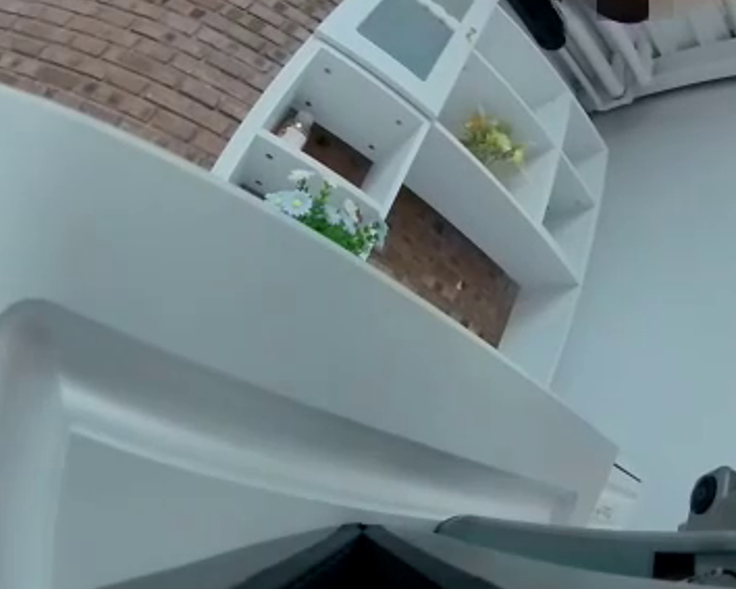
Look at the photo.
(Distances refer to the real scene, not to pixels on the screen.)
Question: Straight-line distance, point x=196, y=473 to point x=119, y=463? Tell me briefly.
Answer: The distance is about 25 mm.

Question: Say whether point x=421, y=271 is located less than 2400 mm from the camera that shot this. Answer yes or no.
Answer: Yes.

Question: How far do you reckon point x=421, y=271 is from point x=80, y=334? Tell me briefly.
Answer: About 1003 mm, straight-line.

